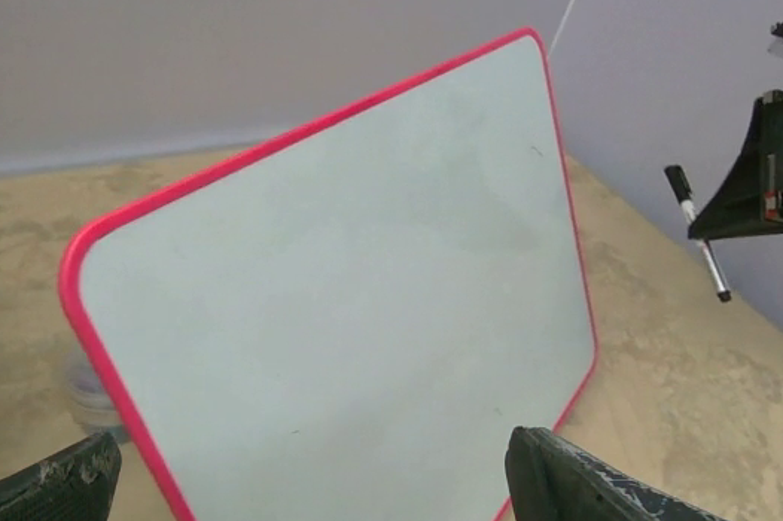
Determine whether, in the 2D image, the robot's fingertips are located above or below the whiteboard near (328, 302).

below

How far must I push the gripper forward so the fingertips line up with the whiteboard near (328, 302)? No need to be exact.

0.14 meters

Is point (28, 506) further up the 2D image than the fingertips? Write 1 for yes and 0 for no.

0

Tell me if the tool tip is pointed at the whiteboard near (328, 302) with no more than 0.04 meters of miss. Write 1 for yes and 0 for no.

0

